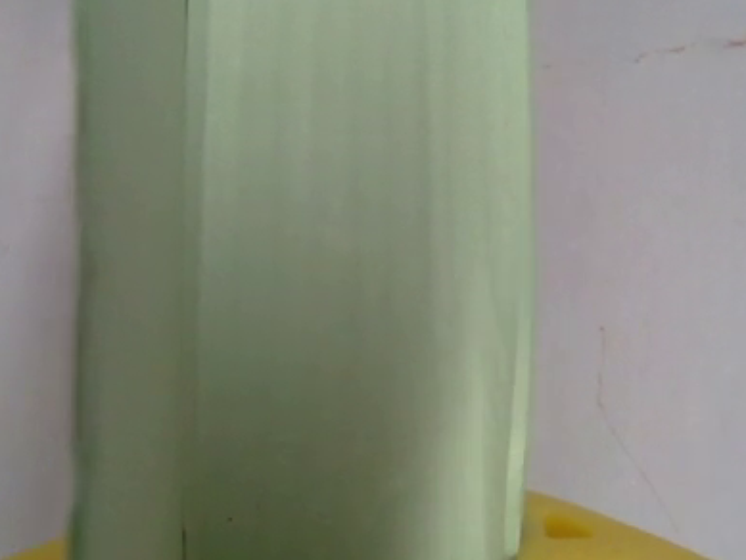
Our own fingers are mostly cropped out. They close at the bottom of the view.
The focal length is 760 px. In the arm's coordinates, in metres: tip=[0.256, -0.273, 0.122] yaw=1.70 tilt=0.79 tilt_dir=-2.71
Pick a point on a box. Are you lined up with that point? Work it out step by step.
Box: at (332, 277)
Going straight down, the gripper lands at: (465, 509)
Offset right in the image ≈ 0.011 m, ignoring height (the point only appears left of the landing spot because of the viewpoint)
Offset up in the image ≈ 0.023 m
Image right, in the arm's axes = (cos(yaw), sin(yaw)) = (cos(1.70), sin(1.70)) = (-0.129, 0.992)
Image up, in the arm's axes = (-sin(yaw), cos(yaw)) = (-0.992, -0.129)
Move = offset right * image right + offset up * image up = 0.011 * (-0.129, 0.992) + 0.023 * (-0.992, -0.129) = (-0.024, 0.008) m
Target = tip + move = (0.256, -0.273) + (-0.024, 0.008) = (0.232, -0.265) m
Length of the move = sqrt((-0.024)^2 + 0.008^2) = 0.025 m
Lined up (within 0.02 m)? 0.025 >= 0.02, so no
